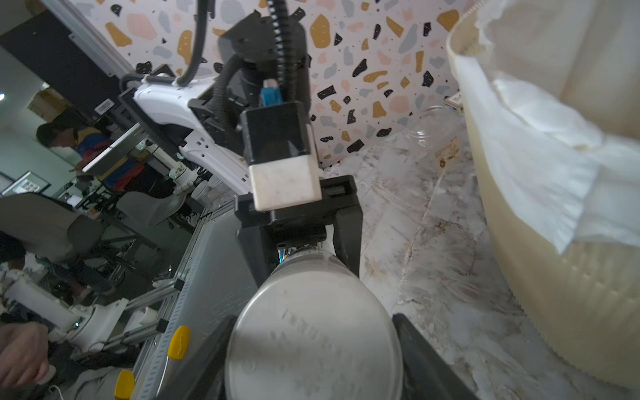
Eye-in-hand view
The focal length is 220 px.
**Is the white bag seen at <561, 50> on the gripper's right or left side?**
The white bag seen at <561, 50>? right.

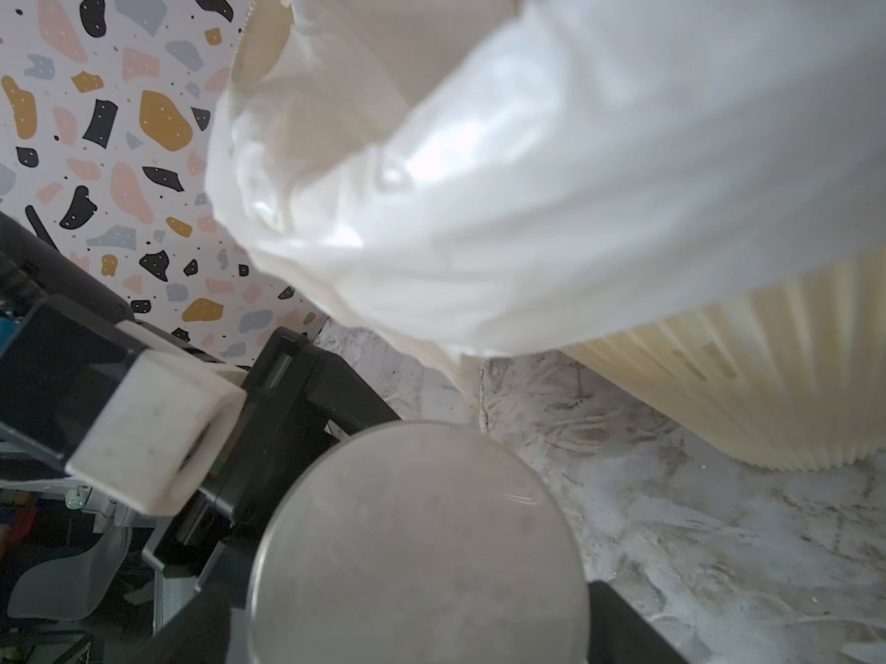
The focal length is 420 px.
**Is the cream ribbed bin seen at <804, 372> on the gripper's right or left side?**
The cream ribbed bin seen at <804, 372>? right.

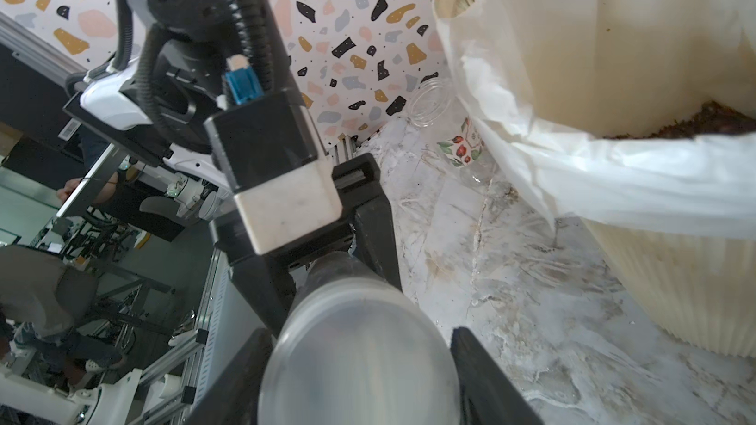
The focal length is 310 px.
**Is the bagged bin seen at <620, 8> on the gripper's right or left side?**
The bagged bin seen at <620, 8>? right.

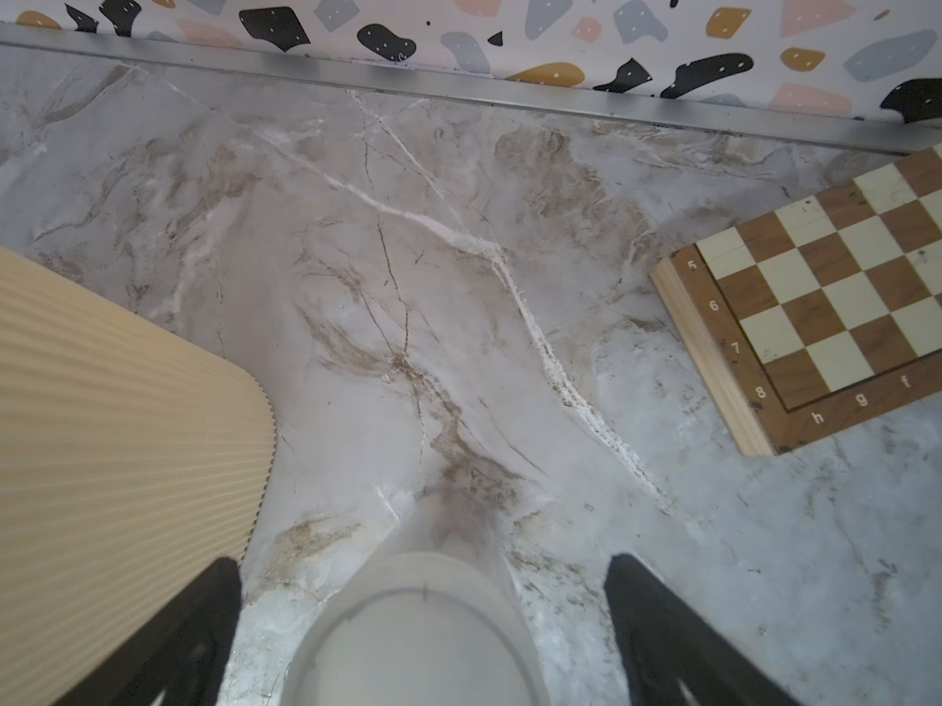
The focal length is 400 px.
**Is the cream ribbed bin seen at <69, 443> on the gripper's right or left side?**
The cream ribbed bin seen at <69, 443>? left.

